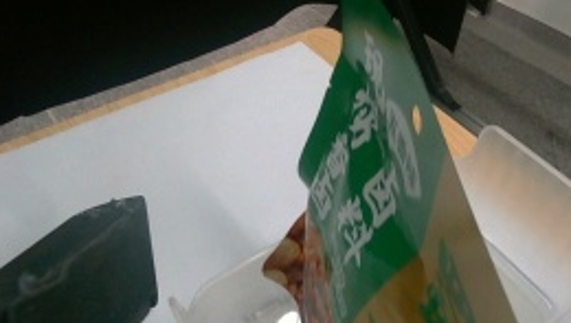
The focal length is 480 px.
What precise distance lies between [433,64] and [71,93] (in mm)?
1058

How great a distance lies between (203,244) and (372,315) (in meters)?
0.221

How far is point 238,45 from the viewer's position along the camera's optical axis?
162.3cm

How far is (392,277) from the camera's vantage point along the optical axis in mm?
163

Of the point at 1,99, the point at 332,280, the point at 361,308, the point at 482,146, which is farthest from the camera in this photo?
the point at 1,99

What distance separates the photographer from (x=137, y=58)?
141.3cm

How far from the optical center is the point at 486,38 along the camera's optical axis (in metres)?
1.721

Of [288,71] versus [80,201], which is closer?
[80,201]

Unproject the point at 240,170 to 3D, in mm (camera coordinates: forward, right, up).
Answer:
(426, -38, -8)

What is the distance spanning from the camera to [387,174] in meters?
0.172

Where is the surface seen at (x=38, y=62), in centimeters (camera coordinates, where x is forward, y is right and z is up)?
(126.3, -59.8, 24.0)

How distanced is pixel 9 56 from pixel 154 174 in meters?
0.980

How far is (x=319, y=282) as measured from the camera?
9.32 inches

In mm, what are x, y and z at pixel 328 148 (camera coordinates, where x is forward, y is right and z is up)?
(226, 21, 6)

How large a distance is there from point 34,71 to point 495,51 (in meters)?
1.438

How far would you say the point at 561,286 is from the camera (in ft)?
0.976

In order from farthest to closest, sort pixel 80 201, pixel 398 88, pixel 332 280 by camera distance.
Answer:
pixel 80 201, pixel 332 280, pixel 398 88

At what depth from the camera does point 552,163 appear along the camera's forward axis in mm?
1282

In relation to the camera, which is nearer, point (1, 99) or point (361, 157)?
point (361, 157)

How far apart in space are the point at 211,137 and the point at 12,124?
4.032 feet

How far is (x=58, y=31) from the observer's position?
1.241 meters

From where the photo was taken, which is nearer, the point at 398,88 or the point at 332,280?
the point at 398,88

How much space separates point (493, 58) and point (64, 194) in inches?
62.07
